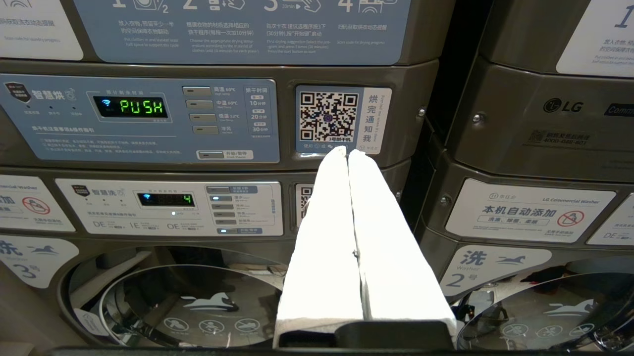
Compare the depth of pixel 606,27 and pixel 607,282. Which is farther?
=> pixel 607,282
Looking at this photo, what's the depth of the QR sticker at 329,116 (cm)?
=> 35.2
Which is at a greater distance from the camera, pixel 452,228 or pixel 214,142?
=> pixel 452,228
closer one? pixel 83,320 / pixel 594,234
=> pixel 594,234
